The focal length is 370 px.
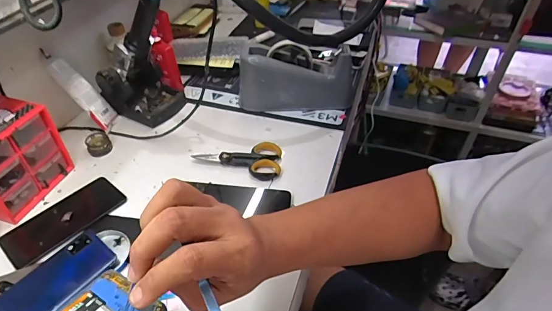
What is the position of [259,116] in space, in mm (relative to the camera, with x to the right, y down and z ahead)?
(-32, -72, 679)

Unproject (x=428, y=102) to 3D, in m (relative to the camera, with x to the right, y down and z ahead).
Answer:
(0.588, -0.205, 1.476)

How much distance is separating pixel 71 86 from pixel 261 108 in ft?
1.075

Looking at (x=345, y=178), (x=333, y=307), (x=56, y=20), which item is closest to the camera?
(x=56, y=20)

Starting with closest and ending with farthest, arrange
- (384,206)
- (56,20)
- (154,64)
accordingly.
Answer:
(56,20), (384,206), (154,64)

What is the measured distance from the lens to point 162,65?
68.6 centimetres

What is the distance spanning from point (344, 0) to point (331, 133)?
1.977 ft

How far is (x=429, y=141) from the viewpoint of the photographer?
152.4 cm

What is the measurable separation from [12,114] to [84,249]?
0.700ft

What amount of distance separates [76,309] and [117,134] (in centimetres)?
41.4

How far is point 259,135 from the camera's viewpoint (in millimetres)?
629

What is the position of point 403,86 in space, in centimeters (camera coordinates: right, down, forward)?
(49.7, -27.0, 148.8)

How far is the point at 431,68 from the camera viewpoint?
1.653 metres

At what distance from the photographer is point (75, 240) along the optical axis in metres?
0.441

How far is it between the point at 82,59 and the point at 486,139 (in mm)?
1465

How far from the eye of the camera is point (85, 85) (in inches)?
23.91

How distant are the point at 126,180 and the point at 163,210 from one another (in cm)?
34.0

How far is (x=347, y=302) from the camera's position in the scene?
61.2 centimetres

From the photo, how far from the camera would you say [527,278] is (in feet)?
0.982

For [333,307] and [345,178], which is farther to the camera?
[345,178]

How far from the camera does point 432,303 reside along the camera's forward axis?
119.8 centimetres

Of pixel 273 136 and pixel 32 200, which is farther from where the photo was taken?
pixel 273 136
